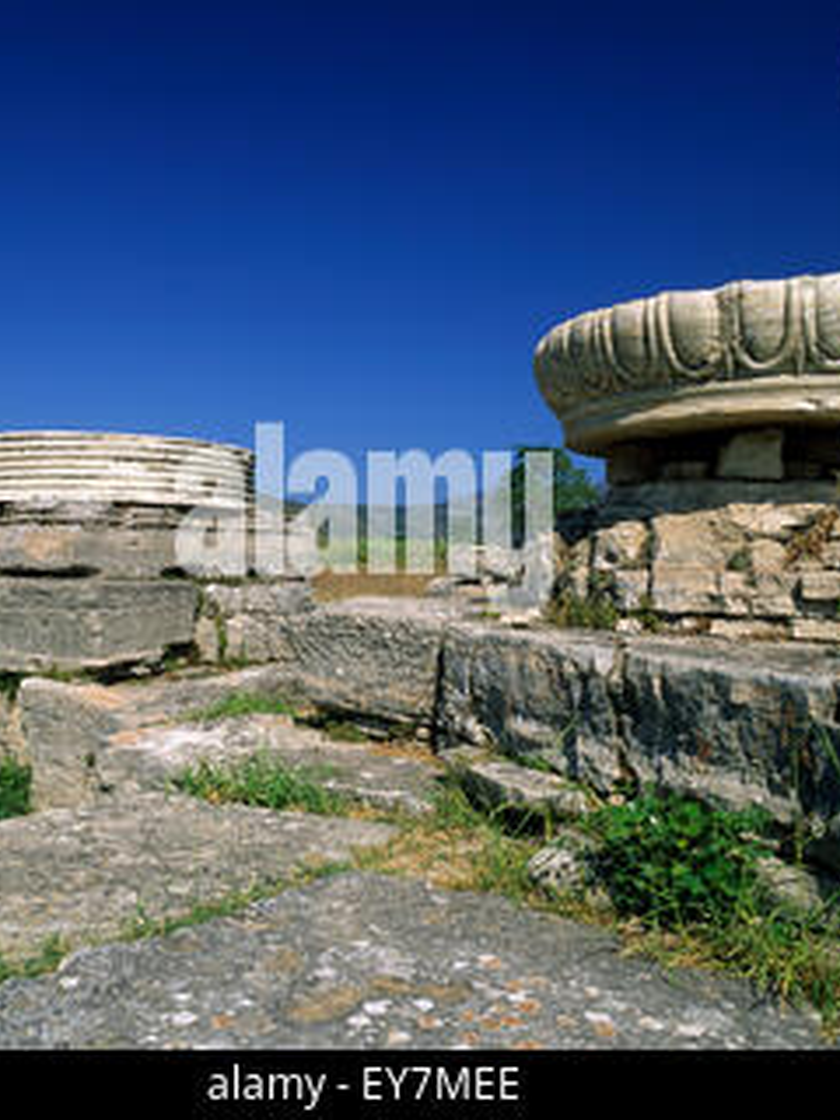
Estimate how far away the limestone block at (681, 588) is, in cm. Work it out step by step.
Endpoints: (651, 590), (719, 590)
Physical size ~ 29.9 cm
Size in pixels = 719 - 651 = 68 px
Focal length ~ 810 px
Distance = focal length * physical size / size in pixels = 810 * 29.9 / 68 = 356.2 cm
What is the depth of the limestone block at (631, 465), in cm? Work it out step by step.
Endpoints: (606, 465), (658, 465)
Physical size ~ 28.0 cm
Size in pixels = 658 - 606 = 52 px
Distance = focal length * physical size / size in pixels = 810 * 28.0 / 52 = 436.2 cm
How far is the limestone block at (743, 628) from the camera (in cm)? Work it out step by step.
Endpoints: (709, 627), (787, 631)
Physical size ~ 32.7 cm
Size in pixels = sqrt((787 - 709)**2 + (631 - 627)**2) = 78 px
Distance = focal length * physical size / size in pixels = 810 * 32.7 / 78 = 339.6 cm
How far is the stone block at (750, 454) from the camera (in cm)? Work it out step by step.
Endpoints: (717, 454), (783, 454)
Physical size ~ 30.4 cm
Size in pixels = 783 - 717 = 66 px
Distance = focal length * physical size / size in pixels = 810 * 30.4 / 66 = 373.1 cm
